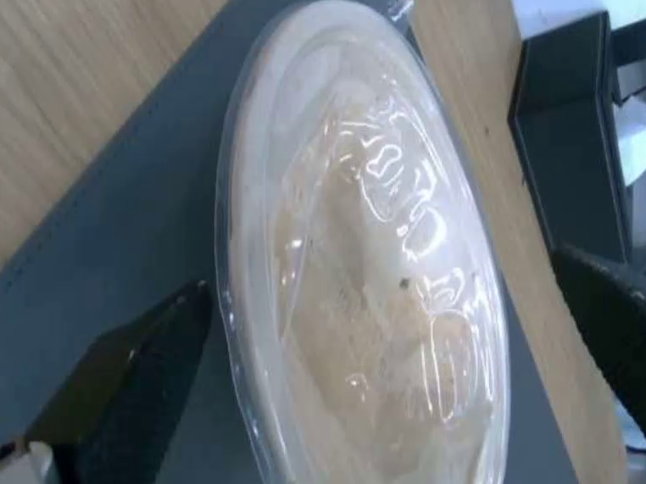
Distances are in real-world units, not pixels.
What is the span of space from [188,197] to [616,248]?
508 millimetres

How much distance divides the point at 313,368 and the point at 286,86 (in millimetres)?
99

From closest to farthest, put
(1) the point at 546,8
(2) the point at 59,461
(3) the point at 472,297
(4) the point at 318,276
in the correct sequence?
(2) the point at 59,461, (4) the point at 318,276, (3) the point at 472,297, (1) the point at 546,8

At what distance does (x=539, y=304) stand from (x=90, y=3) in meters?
0.53

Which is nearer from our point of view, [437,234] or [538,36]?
[437,234]

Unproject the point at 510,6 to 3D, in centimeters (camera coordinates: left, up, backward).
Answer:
(-23.2, 21.8, -49.6)

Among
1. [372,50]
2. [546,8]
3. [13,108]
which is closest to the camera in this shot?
[13,108]

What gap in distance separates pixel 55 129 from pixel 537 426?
1.725 feet

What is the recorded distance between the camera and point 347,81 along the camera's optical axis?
0.17m

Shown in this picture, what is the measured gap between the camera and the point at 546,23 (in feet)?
1.57

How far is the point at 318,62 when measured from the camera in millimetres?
150

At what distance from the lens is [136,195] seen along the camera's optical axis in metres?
0.16

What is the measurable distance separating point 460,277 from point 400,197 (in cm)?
5.2

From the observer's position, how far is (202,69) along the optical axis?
183 mm

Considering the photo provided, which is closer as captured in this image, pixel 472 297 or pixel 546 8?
pixel 472 297

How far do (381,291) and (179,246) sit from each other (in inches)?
4.06

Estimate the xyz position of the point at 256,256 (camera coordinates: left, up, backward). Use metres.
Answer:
(0.018, -0.003, -0.116)

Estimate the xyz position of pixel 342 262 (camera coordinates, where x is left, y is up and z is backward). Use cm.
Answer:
(-1.0, -0.8, -20.1)

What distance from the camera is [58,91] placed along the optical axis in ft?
0.47

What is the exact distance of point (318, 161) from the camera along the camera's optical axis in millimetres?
175

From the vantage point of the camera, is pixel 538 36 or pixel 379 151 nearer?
pixel 379 151

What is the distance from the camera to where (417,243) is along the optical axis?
21.5 centimetres

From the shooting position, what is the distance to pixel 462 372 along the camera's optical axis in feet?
0.76
